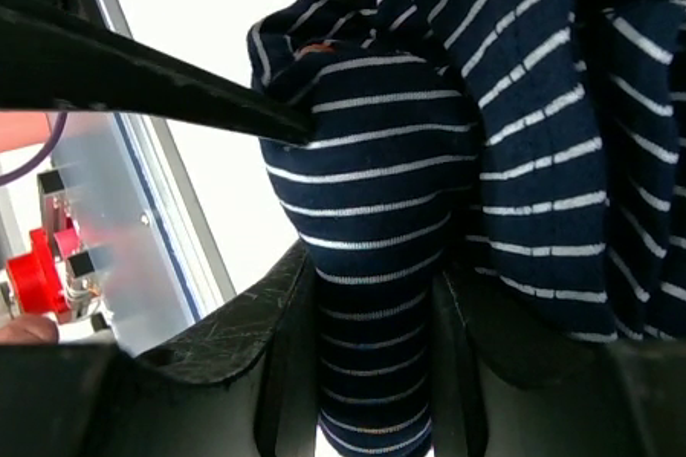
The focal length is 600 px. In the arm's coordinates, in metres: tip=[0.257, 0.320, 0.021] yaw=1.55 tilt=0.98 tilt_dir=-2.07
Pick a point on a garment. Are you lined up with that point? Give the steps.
Garment: pixel (659, 112)
Going straight down, the gripper lands at: (420, 213)
Gap right in the picture: about 0.065 m
Gap up in the picture: about 0.055 m
Picture right, in the arm's axes = (cos(yaw), sin(yaw)) = (cos(1.55), sin(1.55)) = (0.021, 1.000)
Picture up, in the arm's axes = (-sin(yaw), cos(yaw)) = (-1.000, 0.021)
Move = gap right * picture right + gap up * picture up = 0.065 * (0.021, 1.000) + 0.055 * (-1.000, 0.021) = (-0.054, 0.066) m
New position = tip + move = (0.257, 0.320) + (-0.054, 0.066) = (0.203, 0.386) m
Distance to move = sqrt((-0.054)^2 + 0.066^2) = 0.085 m
Lined up (within 0.02 m)? 0.085 >= 0.02, so no
